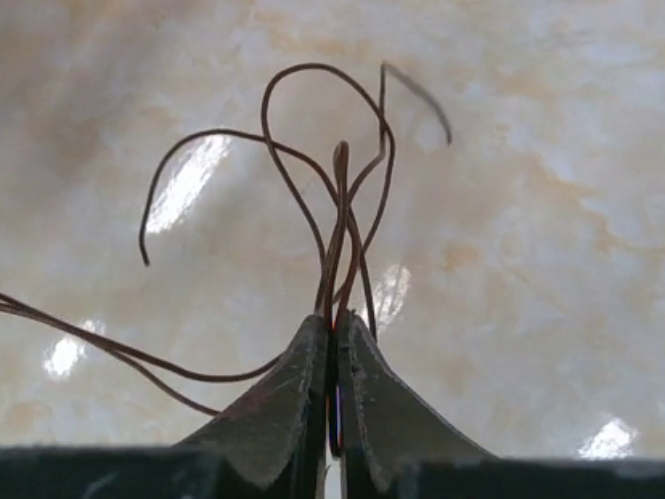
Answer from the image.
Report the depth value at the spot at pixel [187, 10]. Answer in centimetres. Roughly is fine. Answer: 30 centimeters
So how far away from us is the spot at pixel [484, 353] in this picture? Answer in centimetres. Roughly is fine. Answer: 26 centimeters
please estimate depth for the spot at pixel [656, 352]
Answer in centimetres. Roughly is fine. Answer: 25 centimeters
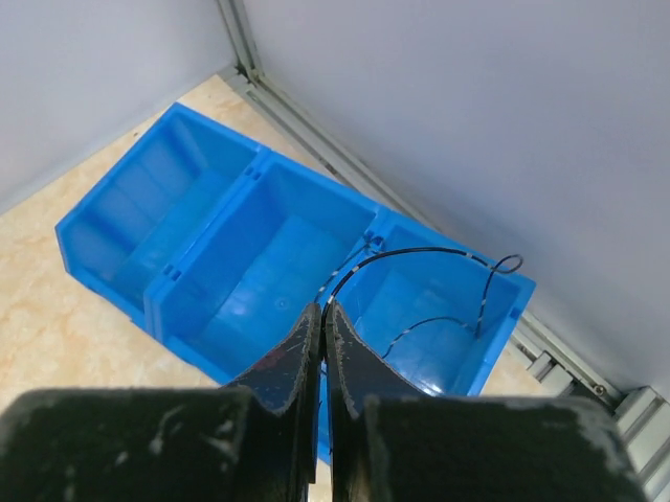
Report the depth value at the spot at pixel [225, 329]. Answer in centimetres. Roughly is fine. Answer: 49 centimeters
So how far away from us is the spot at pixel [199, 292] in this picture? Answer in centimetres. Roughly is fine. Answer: 45 centimeters
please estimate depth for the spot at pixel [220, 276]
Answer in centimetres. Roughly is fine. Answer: 47 centimeters
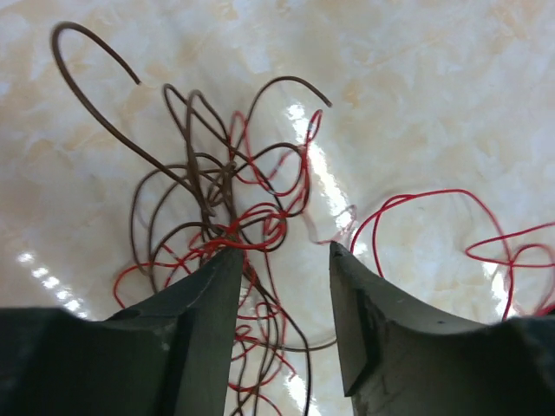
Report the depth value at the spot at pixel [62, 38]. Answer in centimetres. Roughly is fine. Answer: 15 centimeters
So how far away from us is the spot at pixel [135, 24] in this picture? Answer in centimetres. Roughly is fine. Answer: 16 centimeters
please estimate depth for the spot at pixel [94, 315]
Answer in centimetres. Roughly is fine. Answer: 17 centimeters
